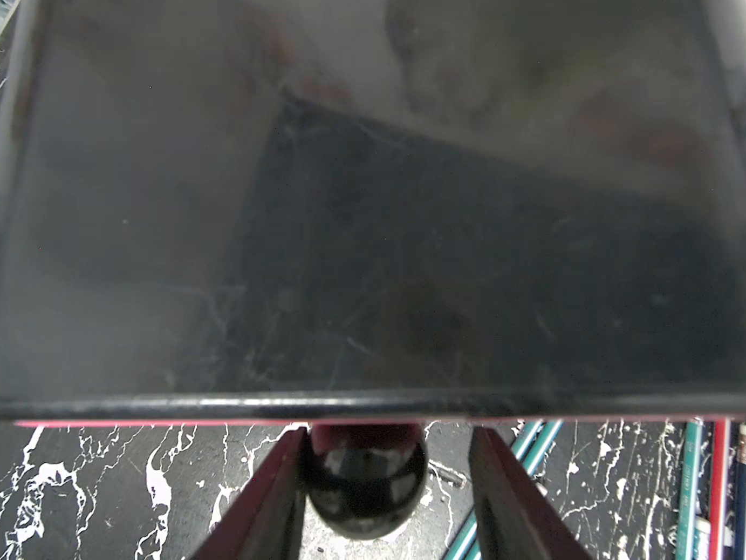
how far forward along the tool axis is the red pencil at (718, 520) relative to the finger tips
53 mm

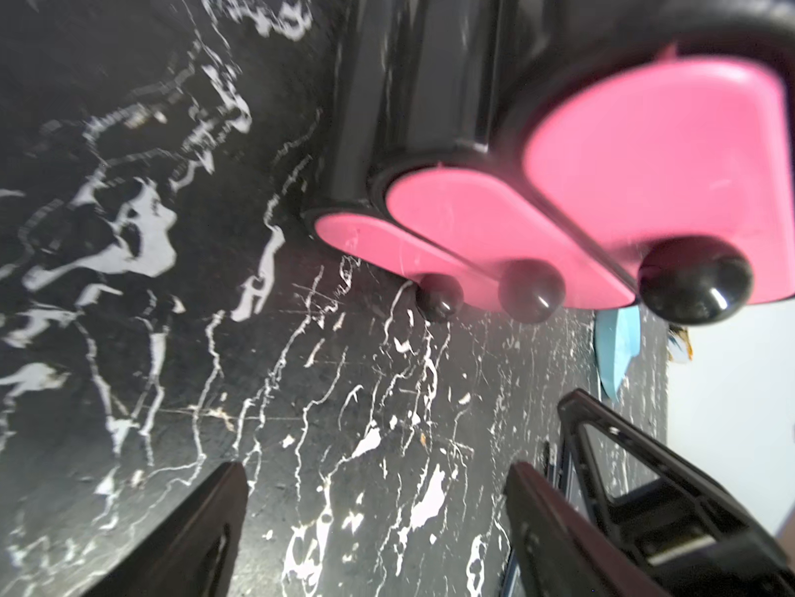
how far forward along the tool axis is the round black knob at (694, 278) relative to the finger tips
36 mm

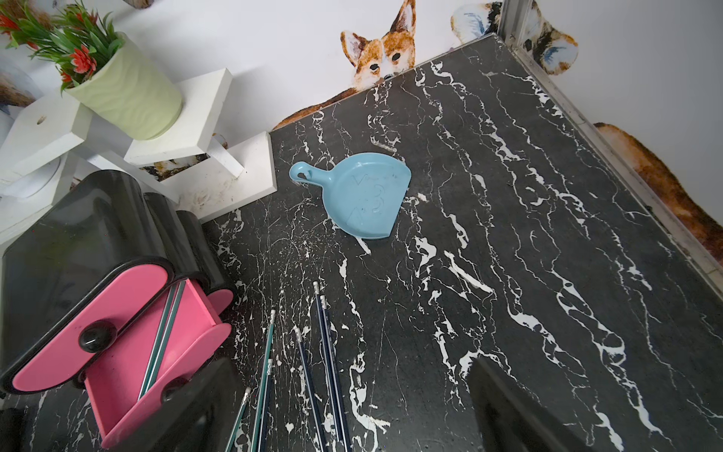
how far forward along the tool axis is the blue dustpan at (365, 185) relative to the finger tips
355 mm

